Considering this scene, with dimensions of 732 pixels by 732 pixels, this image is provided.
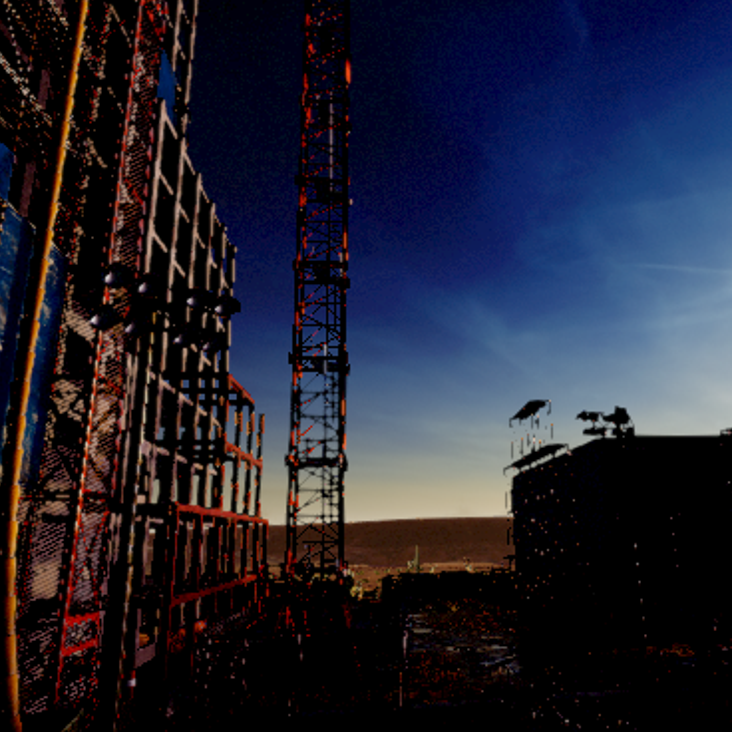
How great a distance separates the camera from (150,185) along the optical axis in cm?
3809

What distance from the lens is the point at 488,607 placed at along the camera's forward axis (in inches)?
2095

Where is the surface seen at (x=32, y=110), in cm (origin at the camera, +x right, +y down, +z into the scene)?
(-1039, -819, 2183)

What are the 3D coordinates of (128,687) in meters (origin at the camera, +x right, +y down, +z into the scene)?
(-8.55, 11.89, 25.40)

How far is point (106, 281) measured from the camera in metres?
12.9

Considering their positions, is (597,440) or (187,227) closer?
(597,440)

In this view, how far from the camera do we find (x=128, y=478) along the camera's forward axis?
13330 mm

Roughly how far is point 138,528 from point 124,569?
2597cm

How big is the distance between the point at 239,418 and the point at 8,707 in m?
25.4

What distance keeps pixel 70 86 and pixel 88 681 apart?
20294 millimetres

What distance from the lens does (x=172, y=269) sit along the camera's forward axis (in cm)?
4150

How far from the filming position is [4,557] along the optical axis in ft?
62.9

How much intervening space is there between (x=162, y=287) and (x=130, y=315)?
817 mm

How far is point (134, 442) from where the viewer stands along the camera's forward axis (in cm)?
1350

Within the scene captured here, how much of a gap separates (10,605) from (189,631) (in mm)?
14745

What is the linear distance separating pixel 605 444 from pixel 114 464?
27.9 m

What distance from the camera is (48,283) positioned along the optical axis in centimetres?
2287

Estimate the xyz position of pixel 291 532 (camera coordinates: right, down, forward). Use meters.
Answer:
(-3.26, 7.80, 31.02)

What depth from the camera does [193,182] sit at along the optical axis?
1856 inches
